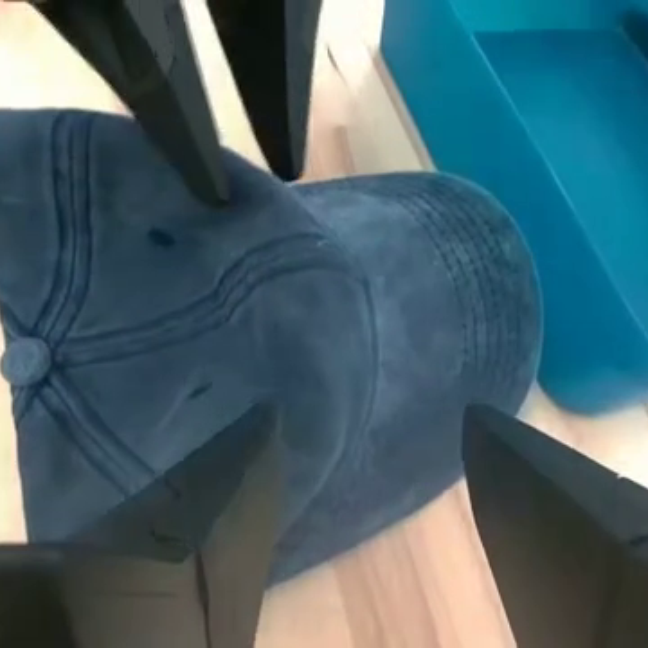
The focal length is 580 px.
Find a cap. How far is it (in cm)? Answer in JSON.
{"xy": [290, 342], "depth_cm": 16.3}
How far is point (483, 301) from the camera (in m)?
0.210
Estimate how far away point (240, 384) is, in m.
0.173
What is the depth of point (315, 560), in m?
0.187
